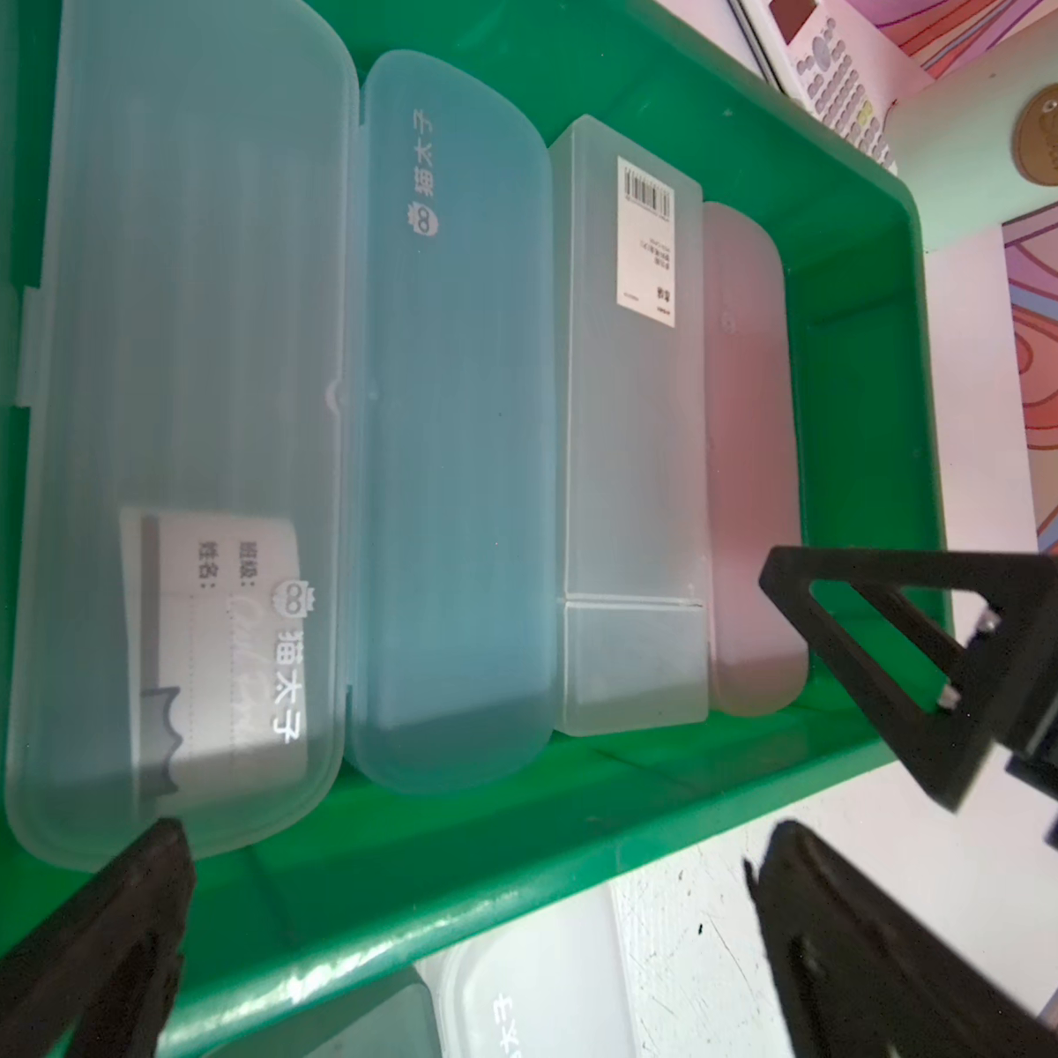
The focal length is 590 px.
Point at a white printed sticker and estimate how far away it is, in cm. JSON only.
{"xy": [643, 196], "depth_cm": 22.9}
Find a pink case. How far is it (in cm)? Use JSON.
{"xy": [761, 659], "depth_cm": 25.7}
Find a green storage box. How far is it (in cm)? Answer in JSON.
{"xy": [649, 799], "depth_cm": 17.7}
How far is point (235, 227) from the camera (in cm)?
14.6
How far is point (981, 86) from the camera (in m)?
0.37
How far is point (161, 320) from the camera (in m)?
0.14
